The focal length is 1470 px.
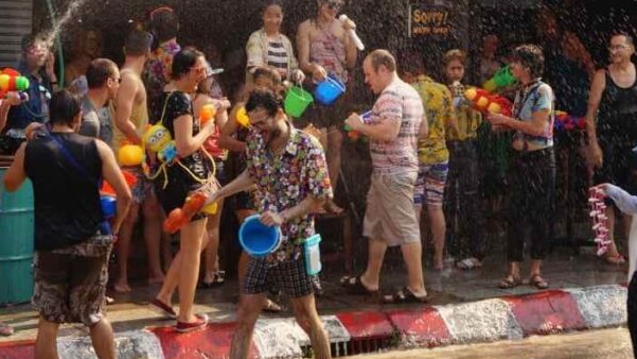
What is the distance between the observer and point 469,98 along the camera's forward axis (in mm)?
11861

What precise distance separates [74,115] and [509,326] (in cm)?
389

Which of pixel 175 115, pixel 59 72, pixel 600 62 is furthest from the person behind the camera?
pixel 600 62

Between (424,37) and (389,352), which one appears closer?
(389,352)

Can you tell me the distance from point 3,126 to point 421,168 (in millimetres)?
3548

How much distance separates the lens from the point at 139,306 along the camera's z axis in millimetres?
10476

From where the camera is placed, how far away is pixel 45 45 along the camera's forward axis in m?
10.9

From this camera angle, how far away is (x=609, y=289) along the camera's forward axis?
11256 mm

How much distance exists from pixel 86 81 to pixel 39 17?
5.25 ft

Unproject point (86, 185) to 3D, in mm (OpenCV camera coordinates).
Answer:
(-1242, 30, 7943)

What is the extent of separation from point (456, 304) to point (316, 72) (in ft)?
8.27

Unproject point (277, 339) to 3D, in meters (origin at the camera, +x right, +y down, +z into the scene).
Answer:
(-0.27, 1.04, 9.65)

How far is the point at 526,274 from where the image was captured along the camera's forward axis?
11977 mm

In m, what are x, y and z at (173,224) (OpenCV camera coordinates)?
(-0.87, 0.27, 8.88)

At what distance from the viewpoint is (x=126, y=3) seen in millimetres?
13481

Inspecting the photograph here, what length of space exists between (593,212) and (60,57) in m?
4.14

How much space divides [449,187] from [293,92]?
293cm

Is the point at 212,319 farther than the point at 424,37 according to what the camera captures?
No

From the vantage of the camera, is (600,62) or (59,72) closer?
(59,72)

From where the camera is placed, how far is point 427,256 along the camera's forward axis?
41.2ft

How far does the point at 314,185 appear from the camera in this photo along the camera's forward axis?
8.09 metres

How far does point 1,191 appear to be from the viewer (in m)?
10.1

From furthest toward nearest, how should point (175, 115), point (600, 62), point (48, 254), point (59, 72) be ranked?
point (600, 62) → point (59, 72) → point (175, 115) → point (48, 254)
